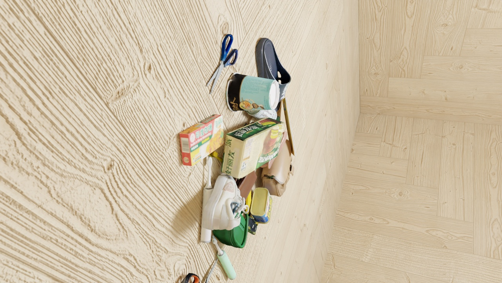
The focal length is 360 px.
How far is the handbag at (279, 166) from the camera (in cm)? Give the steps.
Opposite edges: (290, 142), (268, 191)
Physical span across the line of sight ≈ 18.9 cm
Span in pixels = √((290 − 268)² + (191 − 142)²) = 54 px
Distance = focal length × physical span ÷ span in pixels = 360 × 18.9 ÷ 54 = 126.0 cm
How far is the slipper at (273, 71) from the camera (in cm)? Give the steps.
Opposite edges: (256, 43), (284, 95)
Physical span across the line of sight ≈ 19.1 cm
Span in pixels = √((284 − 256)² + (95 − 43)²) = 59 px
Distance = focal length × physical span ÷ span in pixels = 360 × 19.1 ÷ 59 = 116.5 cm
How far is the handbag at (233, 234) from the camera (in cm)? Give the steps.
Opposite edges: (212, 231), (247, 231)
Physical span across the line of sight ≈ 10.1 cm
Span in pixels = 247 − 212 = 35 px
Distance = focal length × physical span ÷ span in pixels = 360 × 10.1 ÷ 35 = 103.9 cm
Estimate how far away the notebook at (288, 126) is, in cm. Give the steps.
Opposite edges: (283, 98), (293, 155)
Physical span across the line of sight ≈ 20.9 cm
Span in pixels = √((293 − 283)² + (155 − 98)²) = 58 px
Distance = focal length × physical span ÷ span in pixels = 360 × 20.9 ÷ 58 = 129.7 cm
